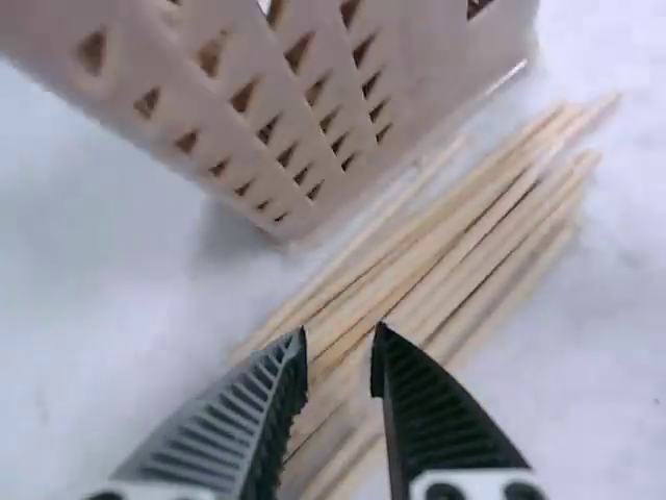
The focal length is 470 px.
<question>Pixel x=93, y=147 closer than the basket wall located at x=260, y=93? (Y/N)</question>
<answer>N</answer>
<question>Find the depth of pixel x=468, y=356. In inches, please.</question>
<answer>I'd say 6.8 in.</answer>
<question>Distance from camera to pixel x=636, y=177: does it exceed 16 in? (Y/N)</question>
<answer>N</answer>
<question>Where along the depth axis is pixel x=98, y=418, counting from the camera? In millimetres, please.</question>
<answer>204 mm or so.</answer>
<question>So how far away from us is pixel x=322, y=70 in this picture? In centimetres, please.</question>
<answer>Pixel x=322, y=70 sits about 12.3 cm away.</answer>
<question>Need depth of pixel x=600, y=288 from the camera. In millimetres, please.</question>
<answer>About 169 mm from the camera.</answer>
